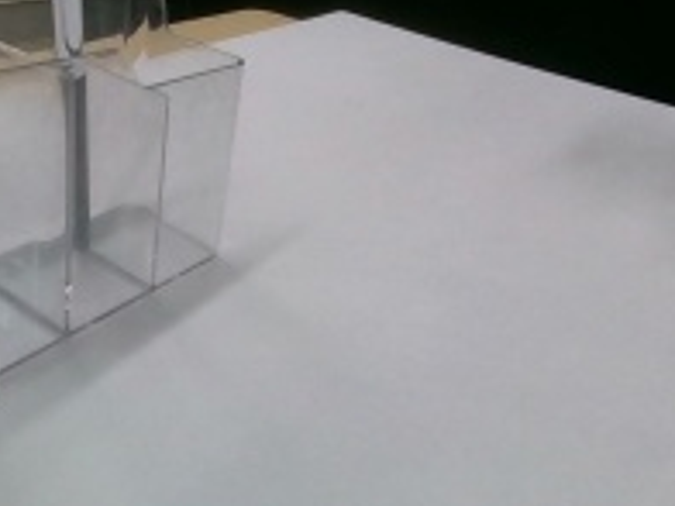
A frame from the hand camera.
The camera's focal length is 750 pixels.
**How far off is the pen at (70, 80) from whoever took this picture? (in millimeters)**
203 millimetres.

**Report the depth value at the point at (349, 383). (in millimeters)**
264 millimetres.

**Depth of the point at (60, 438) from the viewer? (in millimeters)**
218 millimetres.

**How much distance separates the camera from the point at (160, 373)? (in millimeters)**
249 millimetres.

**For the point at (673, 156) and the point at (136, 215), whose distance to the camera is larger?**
The point at (673, 156).

